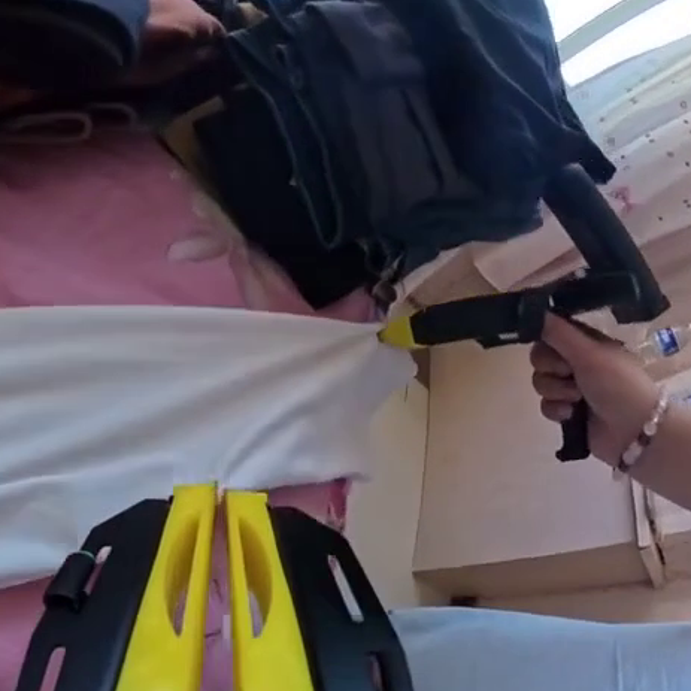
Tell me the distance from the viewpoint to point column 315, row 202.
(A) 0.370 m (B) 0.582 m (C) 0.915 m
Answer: A
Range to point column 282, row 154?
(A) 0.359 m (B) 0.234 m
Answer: A
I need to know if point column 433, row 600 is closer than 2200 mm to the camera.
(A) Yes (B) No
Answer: A
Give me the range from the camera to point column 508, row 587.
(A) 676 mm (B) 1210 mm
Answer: B
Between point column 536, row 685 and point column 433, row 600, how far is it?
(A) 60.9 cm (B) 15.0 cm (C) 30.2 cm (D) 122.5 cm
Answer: D
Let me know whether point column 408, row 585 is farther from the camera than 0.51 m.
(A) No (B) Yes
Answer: B
